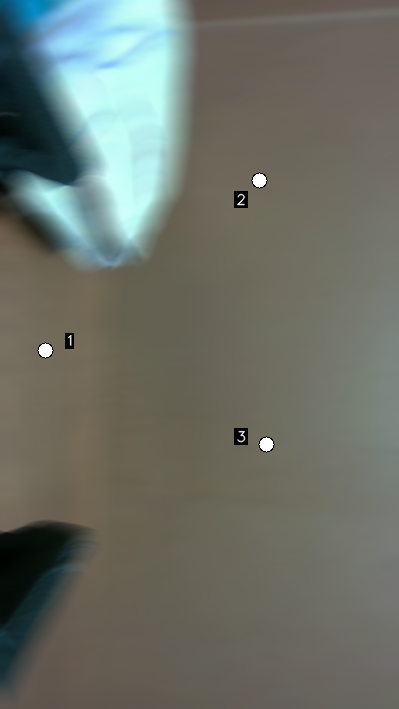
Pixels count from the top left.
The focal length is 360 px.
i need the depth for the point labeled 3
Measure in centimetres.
About 62.1 cm

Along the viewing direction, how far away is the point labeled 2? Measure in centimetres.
About 58.7 cm

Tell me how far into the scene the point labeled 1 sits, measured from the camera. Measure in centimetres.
About 48.3 cm

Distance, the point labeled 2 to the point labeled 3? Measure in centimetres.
About 44.3 cm

